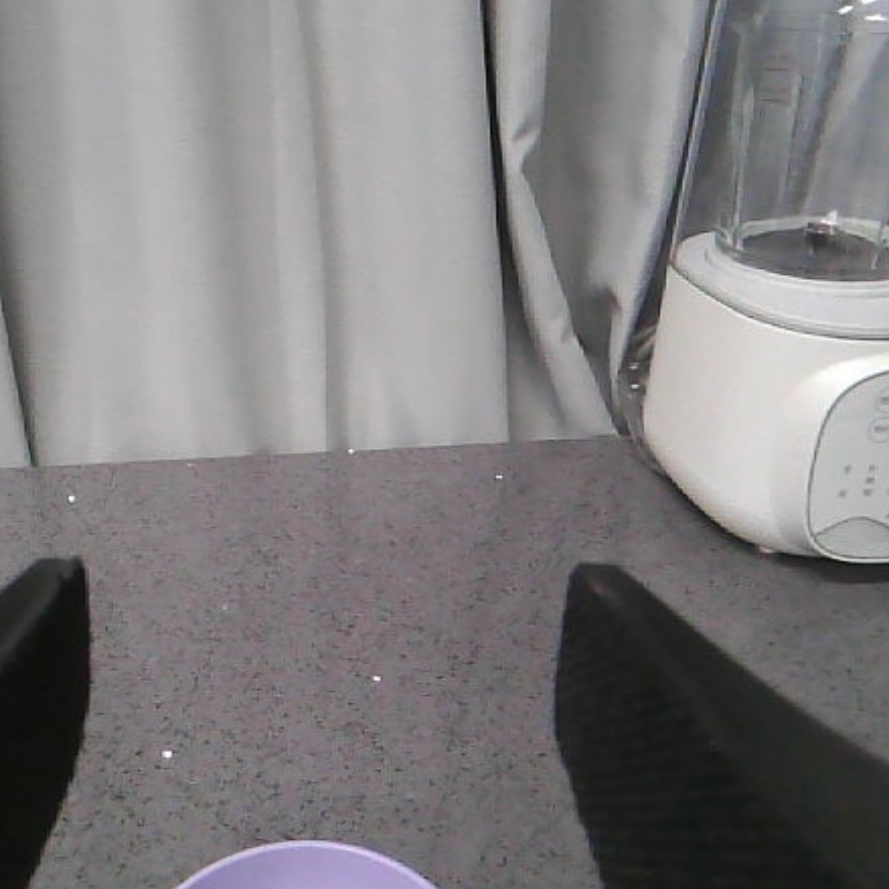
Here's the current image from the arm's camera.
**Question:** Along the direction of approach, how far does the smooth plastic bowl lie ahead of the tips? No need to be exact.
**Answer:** 20 cm.

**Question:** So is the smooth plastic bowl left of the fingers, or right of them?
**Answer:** Left.

